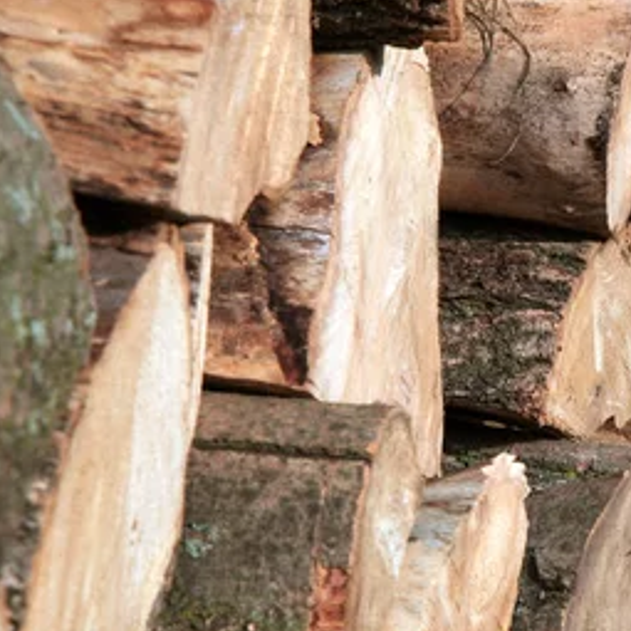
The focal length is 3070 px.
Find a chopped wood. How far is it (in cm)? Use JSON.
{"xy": [345, 256], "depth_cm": 147.2}
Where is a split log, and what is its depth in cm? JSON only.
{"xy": [107, 496], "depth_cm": 126.0}
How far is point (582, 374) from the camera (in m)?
1.763
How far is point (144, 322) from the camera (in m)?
1.280
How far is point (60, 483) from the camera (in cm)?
120.0
